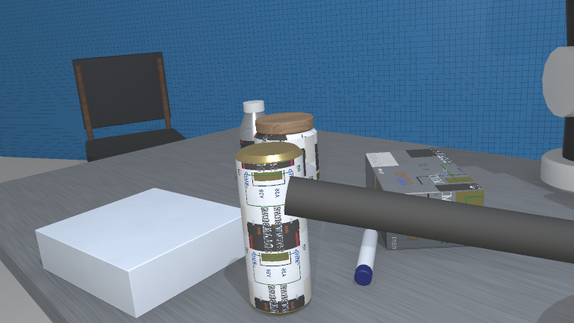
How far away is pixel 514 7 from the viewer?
2.527 meters

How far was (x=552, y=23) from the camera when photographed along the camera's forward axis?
2.485 m

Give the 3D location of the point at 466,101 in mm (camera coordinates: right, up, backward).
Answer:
(1017, 342, -2739)

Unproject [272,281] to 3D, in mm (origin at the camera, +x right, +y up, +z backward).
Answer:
(-11, -95, -380)

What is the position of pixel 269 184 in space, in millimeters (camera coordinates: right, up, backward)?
(-13, -17, -358)

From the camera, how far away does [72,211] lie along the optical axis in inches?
26.41

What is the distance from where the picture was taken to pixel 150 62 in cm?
238.0

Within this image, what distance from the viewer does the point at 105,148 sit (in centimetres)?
212.8

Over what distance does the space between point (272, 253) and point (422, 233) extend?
15.2 cm

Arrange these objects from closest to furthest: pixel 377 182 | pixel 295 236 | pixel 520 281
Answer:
pixel 295 236
pixel 520 281
pixel 377 182

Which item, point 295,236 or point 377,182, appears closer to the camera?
point 295,236

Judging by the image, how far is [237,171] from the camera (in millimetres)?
374

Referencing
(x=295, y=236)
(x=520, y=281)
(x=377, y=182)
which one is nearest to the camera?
(x=295, y=236)

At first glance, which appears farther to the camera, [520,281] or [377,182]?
[377,182]

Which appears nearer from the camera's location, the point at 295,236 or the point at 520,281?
the point at 295,236

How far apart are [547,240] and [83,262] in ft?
1.228

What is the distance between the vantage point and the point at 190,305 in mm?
415

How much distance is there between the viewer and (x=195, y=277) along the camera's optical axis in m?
0.447

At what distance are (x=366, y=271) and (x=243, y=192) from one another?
0.136 metres

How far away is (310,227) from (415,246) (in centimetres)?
12.4

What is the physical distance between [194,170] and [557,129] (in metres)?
2.412

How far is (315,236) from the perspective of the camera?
0.533 meters

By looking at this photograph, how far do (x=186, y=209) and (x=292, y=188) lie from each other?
0.936 ft
